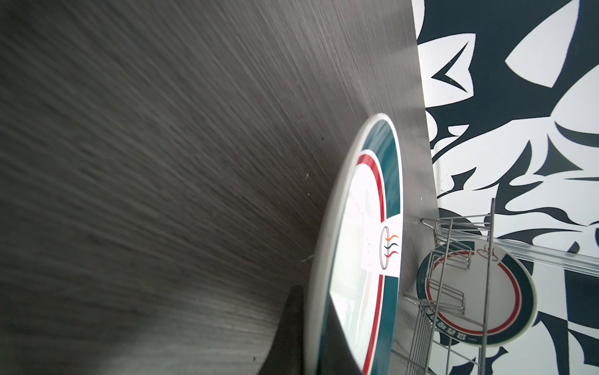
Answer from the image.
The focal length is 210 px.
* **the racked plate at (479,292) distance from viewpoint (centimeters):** 37
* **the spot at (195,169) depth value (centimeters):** 9
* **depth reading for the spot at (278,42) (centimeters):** 11
